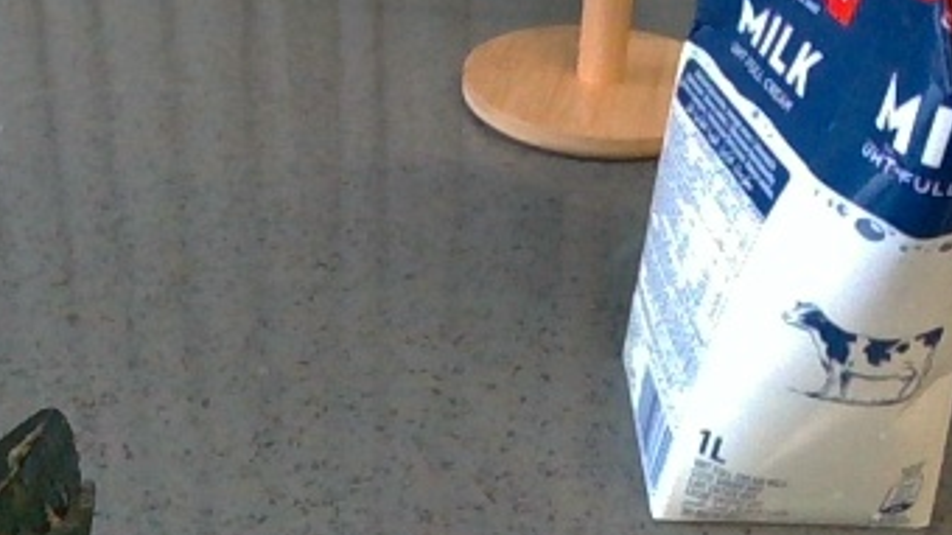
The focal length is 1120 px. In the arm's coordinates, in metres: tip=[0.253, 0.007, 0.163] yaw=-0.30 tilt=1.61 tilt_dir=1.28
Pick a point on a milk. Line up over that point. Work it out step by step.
Milk: at (838, 119)
Going straight down, the gripper lands: below the picture
Gap right in the picture ≈ 0.078 m
Gap up in the picture ≈ 0.134 m
Picture right, in the arm's axes = (cos(yaw), sin(yaw)) = (cos(-0.30), sin(-0.30)) = (0.955, -0.296)
Picture up, in the arm's axes = (-sin(yaw), cos(yaw)) = (0.296, 0.955)
Move = gap right * picture right + gap up * picture up = 0.078 * (0.955, -0.296) + 0.134 * (0.296, 0.955) = (0.114, 0.105) m
Target = tip + move = (0.253, 0.007) + (0.114, 0.105) = (0.367, 0.112) m
Distance to move = sqrt(0.114^2 + 0.105^2) = 0.155 m
Lined up to begin with (within 0.02 m)? 0.155 >= 0.02, so no
